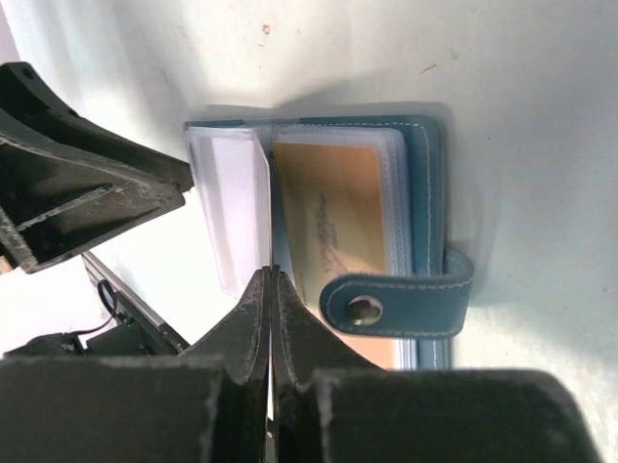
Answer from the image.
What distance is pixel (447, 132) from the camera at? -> 12.1 centimetres
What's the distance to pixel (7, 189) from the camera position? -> 19.0 centimetres
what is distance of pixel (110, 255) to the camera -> 54.0 centimetres
